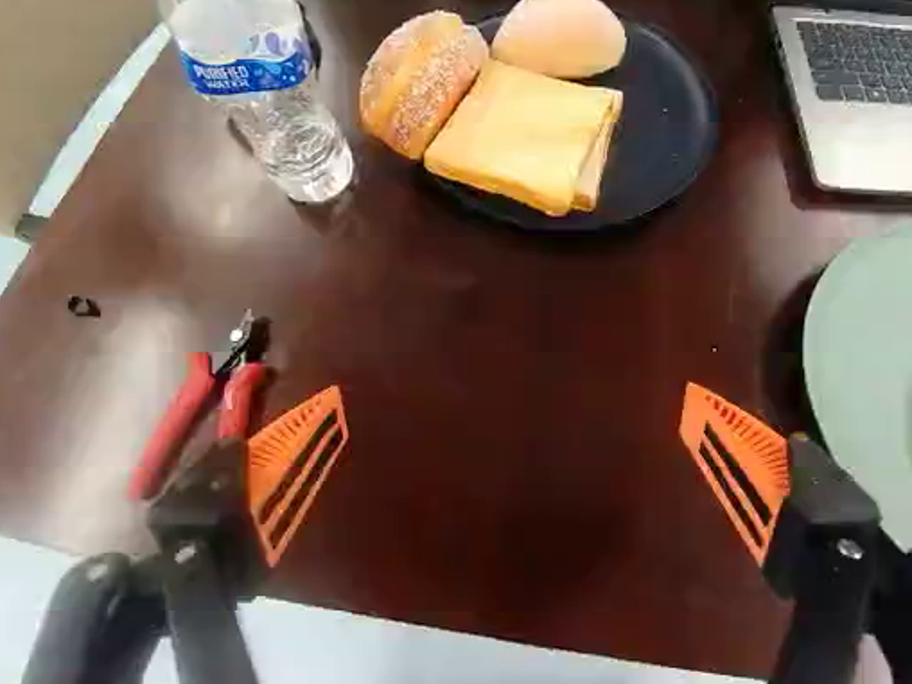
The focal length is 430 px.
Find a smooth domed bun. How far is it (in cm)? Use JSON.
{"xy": [559, 33], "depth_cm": 33.4}
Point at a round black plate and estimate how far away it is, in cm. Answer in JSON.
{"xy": [666, 135], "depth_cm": 34.3}
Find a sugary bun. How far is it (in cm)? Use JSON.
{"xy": [419, 81], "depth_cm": 28.7}
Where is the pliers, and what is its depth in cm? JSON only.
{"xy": [187, 417], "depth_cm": 25.6}
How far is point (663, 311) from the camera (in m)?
0.289
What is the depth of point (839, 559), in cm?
10.0
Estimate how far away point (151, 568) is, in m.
0.104
